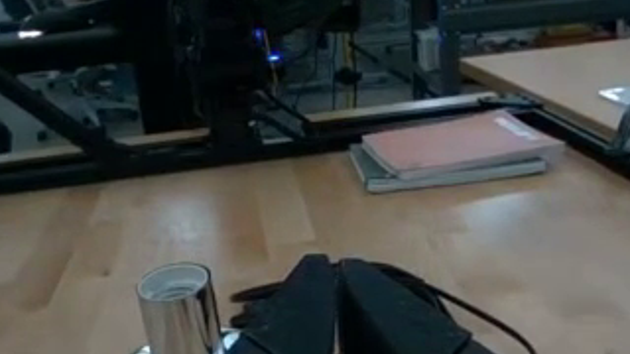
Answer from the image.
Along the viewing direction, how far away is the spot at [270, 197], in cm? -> 64.5 cm
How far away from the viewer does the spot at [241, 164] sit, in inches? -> 29.7 in
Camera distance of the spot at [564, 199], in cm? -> 58.1 cm
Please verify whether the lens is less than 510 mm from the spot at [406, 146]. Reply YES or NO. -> NO
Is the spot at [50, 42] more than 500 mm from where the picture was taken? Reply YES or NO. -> YES
